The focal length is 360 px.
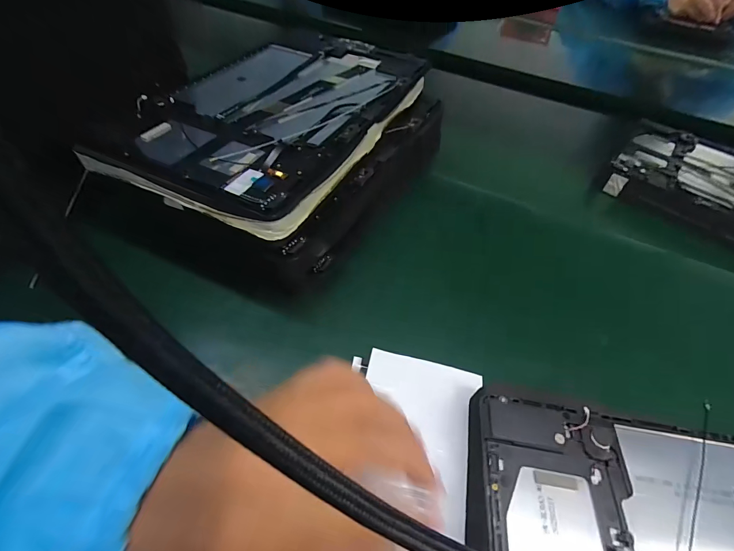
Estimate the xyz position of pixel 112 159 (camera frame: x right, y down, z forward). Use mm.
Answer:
(-153, -70, 216)

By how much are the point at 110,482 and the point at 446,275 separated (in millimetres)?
233

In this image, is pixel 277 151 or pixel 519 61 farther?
pixel 519 61

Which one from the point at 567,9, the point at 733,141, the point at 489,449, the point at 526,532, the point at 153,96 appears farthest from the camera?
the point at 567,9

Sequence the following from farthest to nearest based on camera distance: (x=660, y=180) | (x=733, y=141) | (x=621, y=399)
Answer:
1. (x=733, y=141)
2. (x=660, y=180)
3. (x=621, y=399)

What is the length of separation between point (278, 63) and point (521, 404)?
319 mm

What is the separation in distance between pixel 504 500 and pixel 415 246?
18.4cm

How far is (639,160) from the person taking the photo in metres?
0.379

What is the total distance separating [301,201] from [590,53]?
43.25 inches

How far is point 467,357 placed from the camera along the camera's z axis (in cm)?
23.8

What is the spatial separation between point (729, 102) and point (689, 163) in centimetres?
77.5

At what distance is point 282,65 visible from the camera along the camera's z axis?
12.06 inches

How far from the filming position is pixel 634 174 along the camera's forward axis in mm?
366

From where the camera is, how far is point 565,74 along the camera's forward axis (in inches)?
37.43

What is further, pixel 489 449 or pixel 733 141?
pixel 733 141

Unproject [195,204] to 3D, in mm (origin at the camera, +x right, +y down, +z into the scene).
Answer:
(-97, -40, 204)

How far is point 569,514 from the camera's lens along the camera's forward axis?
0.161 metres

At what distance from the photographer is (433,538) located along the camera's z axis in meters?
0.078

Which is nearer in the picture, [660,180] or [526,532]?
[526,532]

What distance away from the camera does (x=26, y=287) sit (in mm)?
239

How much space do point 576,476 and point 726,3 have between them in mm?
1107

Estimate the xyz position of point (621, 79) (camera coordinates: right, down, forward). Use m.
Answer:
(0.725, -0.557, 1.024)

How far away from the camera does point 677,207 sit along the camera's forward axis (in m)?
0.350
